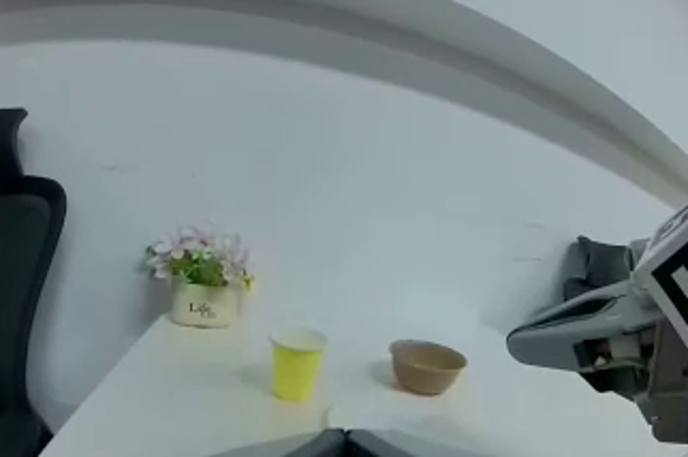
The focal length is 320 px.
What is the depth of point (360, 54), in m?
0.65
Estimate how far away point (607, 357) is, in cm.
17.2
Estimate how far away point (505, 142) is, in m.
0.78
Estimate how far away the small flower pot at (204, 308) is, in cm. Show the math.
True span ≈ 12.3 cm
Opposite edges: (172, 302), (238, 309)
Span in pixels = sqrt((238 - 172)^2 + (309 - 302)^2) = 66 px
Depth = focal length * true span / span in pixels = 320 * 12.3 / 66 = 59.6 cm
